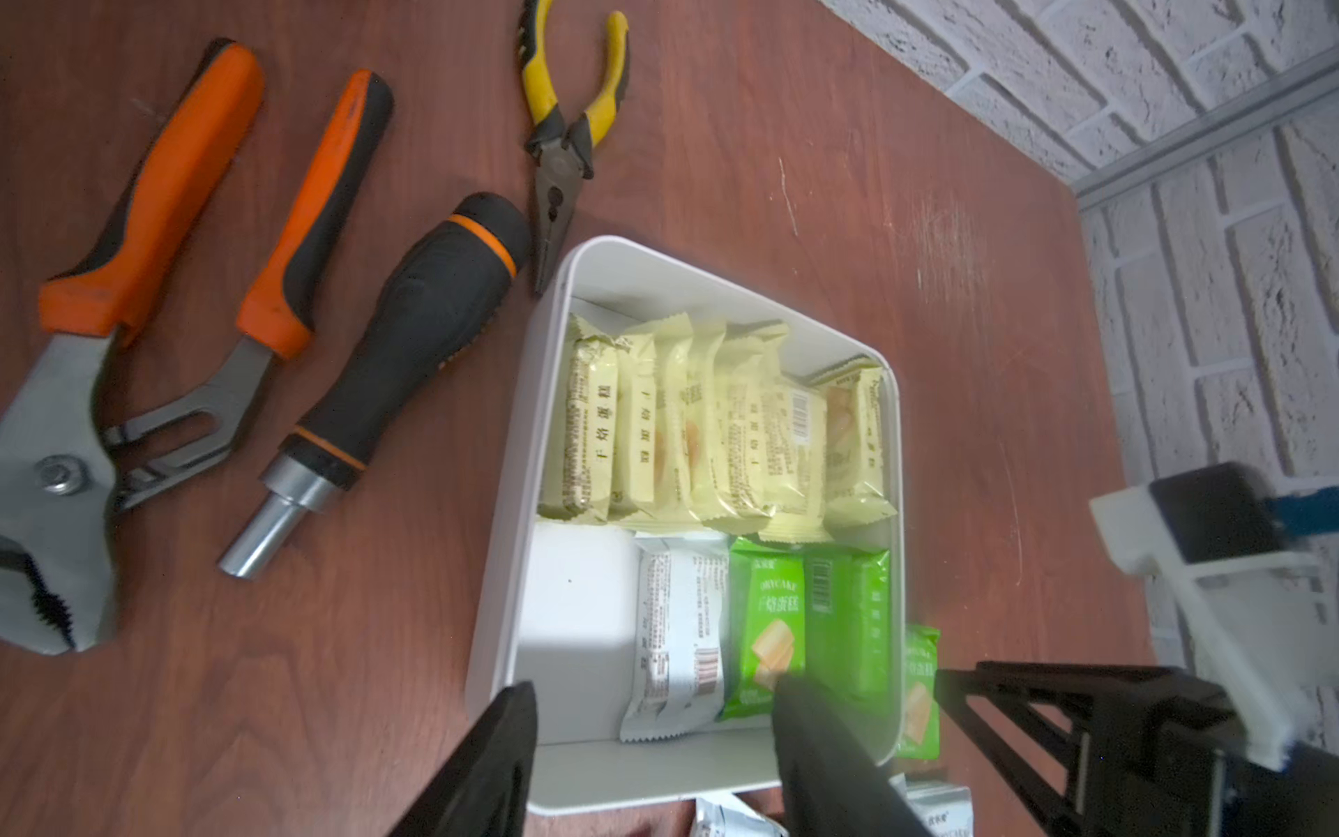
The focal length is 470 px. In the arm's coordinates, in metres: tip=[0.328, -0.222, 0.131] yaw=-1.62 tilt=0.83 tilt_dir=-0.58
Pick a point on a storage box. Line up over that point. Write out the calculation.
Storage box: at (511, 580)
Spot straight below the gripper: (525, 615)
Gap right in the picture ≈ -0.018 m
Gap up in the picture ≈ 0.017 m
Picture right, in the arm's axes = (cos(yaw), sin(yaw)) = (cos(-1.62), sin(-1.62)) = (-0.049, -0.999)
Picture up, in the arm's axes = (-sin(yaw), cos(yaw)) = (0.999, -0.049)
Move = gap right · picture right + gap up · picture up = -0.018 · (-0.049, -0.999) + 0.017 · (0.999, -0.049) = (0.018, 0.017) m
New position = tip + move = (0.328, -0.222) + (0.018, 0.017) = (0.346, -0.205) m
Distance to move = √(0.018² + 0.017²) = 0.025 m
Lined up to begin with (within 0.02 m)? 0.025 ≥ 0.02, so no
